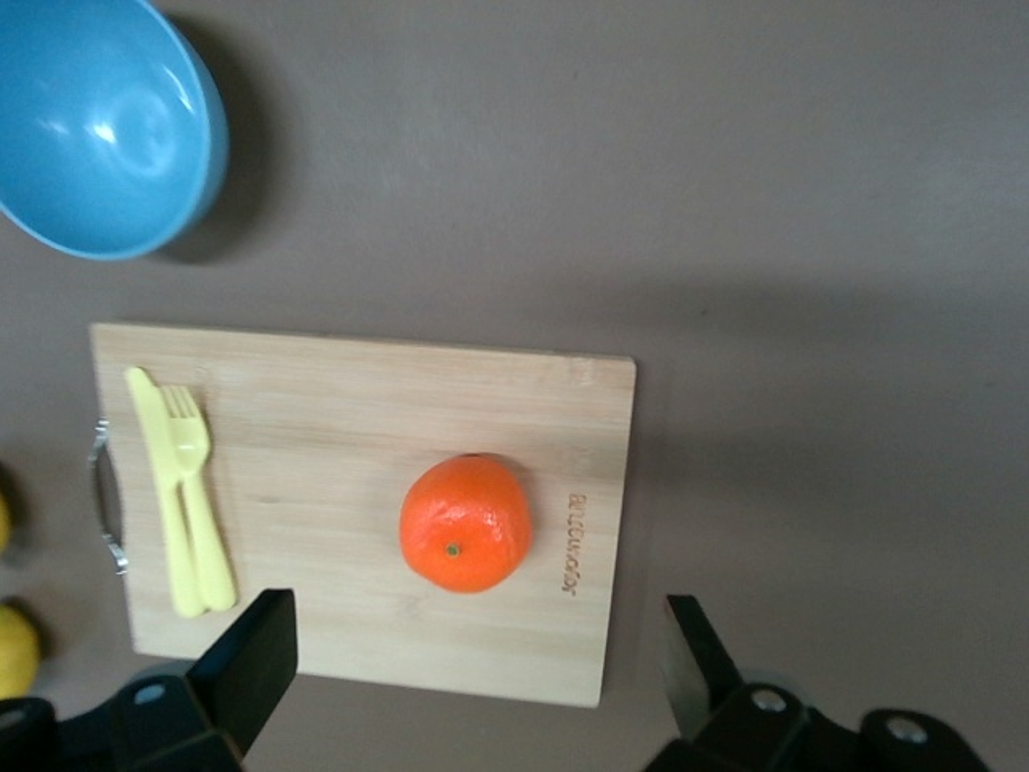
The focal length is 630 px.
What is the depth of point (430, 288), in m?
0.366
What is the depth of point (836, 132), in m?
0.327
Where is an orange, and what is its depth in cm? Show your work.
Location: (467, 521)
Endpoints: (465, 455), (465, 591)
Size in the image = 591 - 455 = 136 px
True size ~ 7.5 cm
Depth = focal length * true size / size in the image = 630 * 7.5 / 136 = 34.7 cm
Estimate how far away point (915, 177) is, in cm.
32.9
